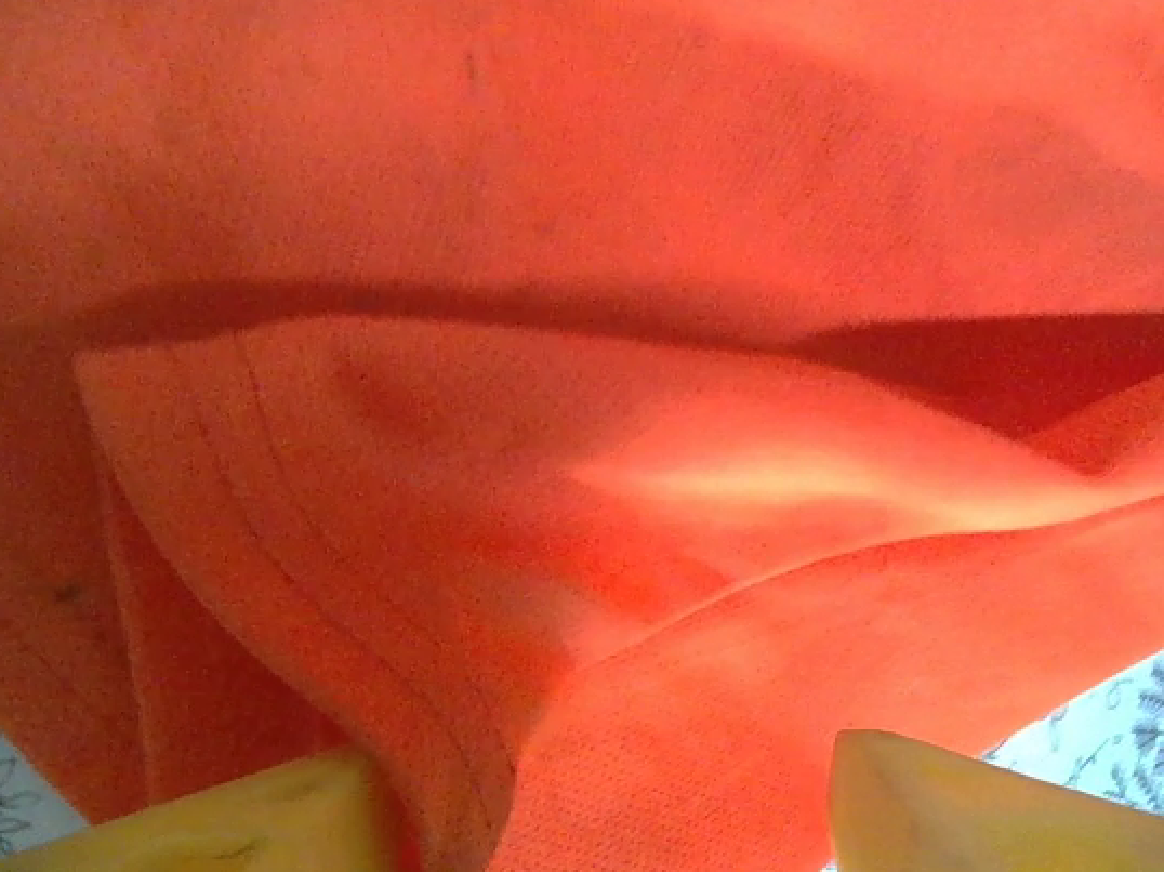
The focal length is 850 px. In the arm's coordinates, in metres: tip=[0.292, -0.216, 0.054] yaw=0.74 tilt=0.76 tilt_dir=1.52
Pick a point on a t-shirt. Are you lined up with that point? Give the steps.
T-shirt: at (593, 230)
Spot straight below the gripper: (518, 735)
Offset right in the image: about 0.014 m
Offset up in the image: about 0.071 m
Image right, in the arm's axes = (cos(yaw), sin(yaw)) = (cos(0.74), sin(0.74)) = (0.738, 0.674)
Image up, in the arm's axes = (-sin(yaw), cos(yaw)) = (-0.674, 0.738)
Move = offset right * image right + offset up * image up = 0.014 * (0.738, 0.674) + 0.071 * (-0.674, 0.738) = (-0.038, 0.062) m
Goal = tip + move = (0.292, -0.216) + (-0.038, 0.062) = (0.254, -0.154) m
Distance to move = sqrt((-0.038)^2 + 0.062^2) = 0.073 m
Lined up (within 0.02 m)? 0.073 >= 0.02, so no
